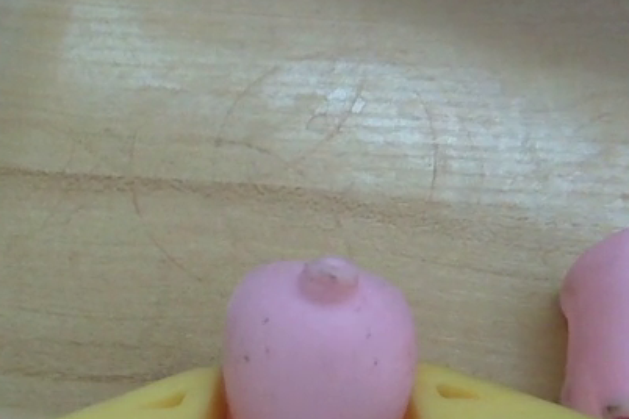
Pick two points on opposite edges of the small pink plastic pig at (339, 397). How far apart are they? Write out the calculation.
Actual size ≈ 2.4 cm
Opposite edges: (227, 397), (409, 397)
Size in pixels = 409 - 227 = 182 px
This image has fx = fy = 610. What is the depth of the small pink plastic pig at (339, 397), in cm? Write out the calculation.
Distance = focal length × actual size / size in pixels = 610 × 2.4 / 182 = 8.0 cm
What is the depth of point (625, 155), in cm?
13.0
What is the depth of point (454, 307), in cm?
11.6
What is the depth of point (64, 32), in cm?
14.5
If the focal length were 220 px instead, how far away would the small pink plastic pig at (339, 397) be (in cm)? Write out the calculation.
Distance = focal length × actual size / size in pixels = 220 × 2.4 / 182 = 2.9 cm
